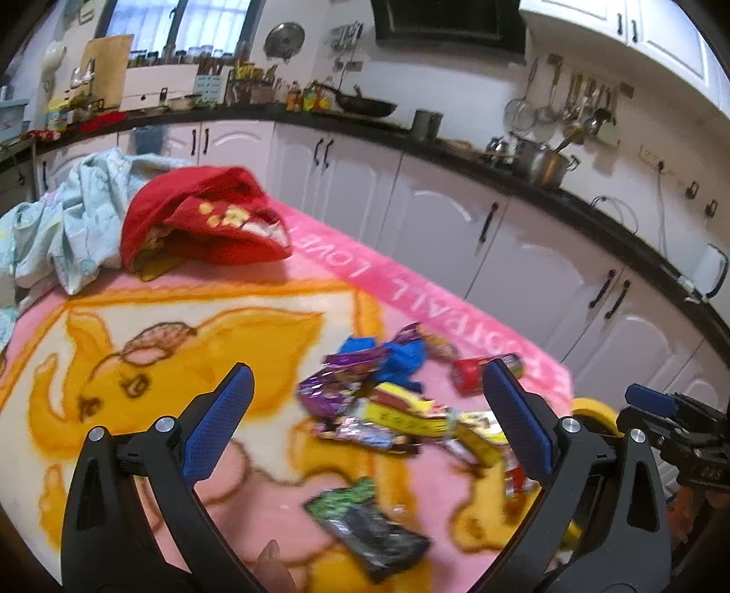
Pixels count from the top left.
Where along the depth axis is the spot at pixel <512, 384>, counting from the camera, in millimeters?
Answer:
90 millimeters
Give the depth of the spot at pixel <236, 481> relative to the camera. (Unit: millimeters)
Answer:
142 millimeters
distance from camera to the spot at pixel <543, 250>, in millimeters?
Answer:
666 millimeters
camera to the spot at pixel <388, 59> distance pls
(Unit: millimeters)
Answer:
1278 millimeters
